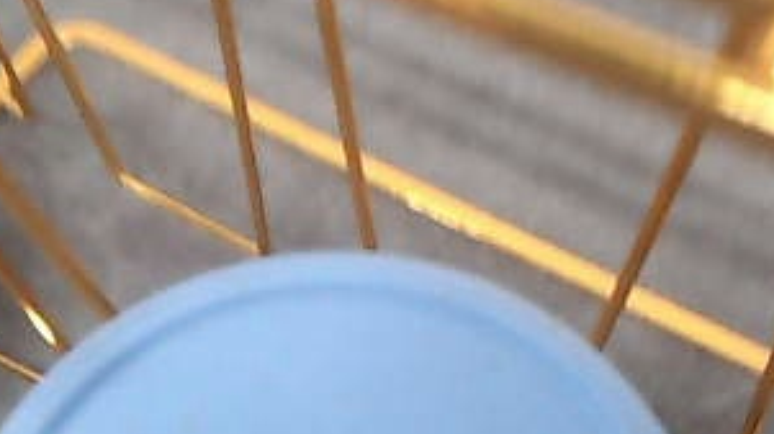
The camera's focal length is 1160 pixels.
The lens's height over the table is 9.4 inches.
